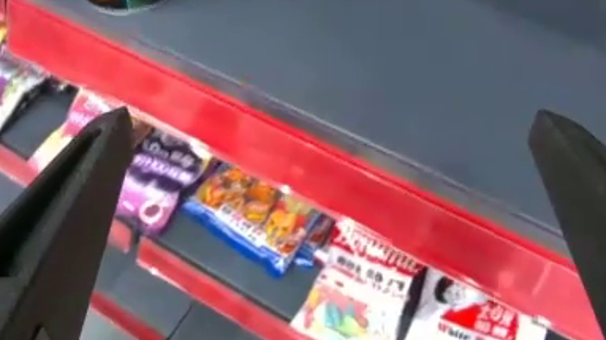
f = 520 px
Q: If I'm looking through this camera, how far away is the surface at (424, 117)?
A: Approx. 282mm.
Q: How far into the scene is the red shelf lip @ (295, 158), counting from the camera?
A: Approx. 279mm.
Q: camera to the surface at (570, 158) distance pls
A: Approx. 107mm.
